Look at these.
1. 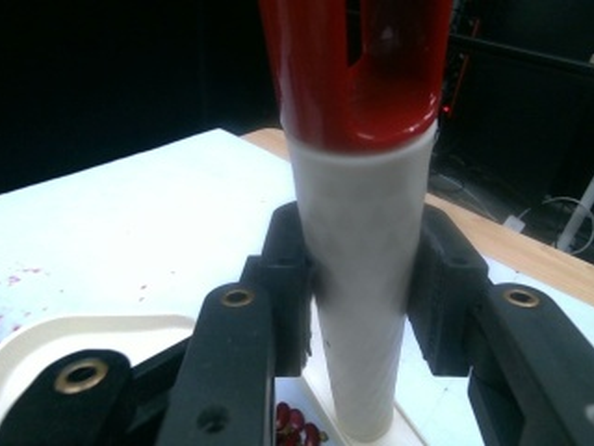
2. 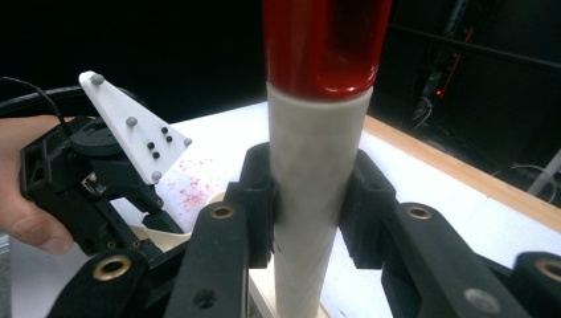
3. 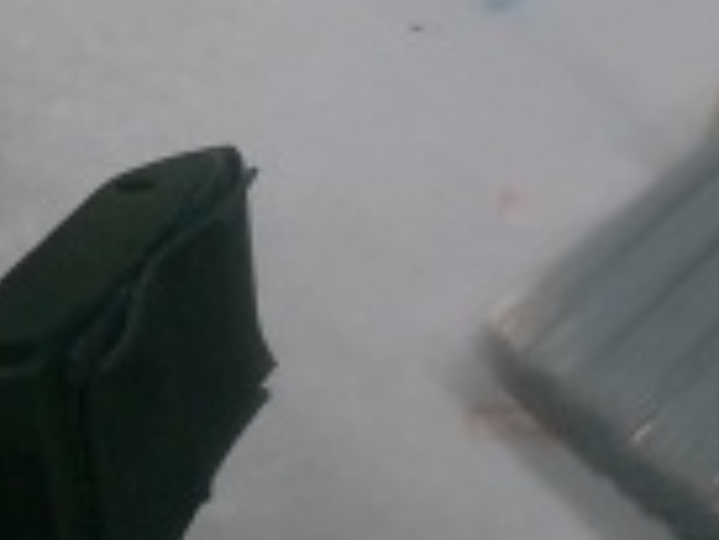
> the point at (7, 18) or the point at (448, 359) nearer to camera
The point at (448, 359)
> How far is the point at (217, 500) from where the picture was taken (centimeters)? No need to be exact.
16 cm
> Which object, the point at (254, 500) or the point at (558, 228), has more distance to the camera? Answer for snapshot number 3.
The point at (558, 228)
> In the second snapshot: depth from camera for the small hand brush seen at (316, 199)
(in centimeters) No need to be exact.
8 cm
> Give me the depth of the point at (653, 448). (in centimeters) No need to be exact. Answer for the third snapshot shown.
16 cm
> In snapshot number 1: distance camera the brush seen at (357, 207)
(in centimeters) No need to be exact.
7 cm
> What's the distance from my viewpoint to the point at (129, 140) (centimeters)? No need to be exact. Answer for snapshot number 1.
114 cm
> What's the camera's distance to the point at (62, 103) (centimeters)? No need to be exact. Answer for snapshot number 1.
96 cm
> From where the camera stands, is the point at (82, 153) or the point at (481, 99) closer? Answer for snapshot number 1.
The point at (82, 153)
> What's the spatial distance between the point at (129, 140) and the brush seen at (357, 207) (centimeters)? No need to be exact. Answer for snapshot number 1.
119 cm
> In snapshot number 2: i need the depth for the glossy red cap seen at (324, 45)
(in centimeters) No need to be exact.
6 cm
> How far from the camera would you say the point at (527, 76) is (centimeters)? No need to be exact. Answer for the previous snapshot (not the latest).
137 cm
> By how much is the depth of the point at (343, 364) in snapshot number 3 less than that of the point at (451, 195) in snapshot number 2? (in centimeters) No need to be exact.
21 cm
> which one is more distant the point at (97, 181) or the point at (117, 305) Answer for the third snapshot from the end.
The point at (97, 181)
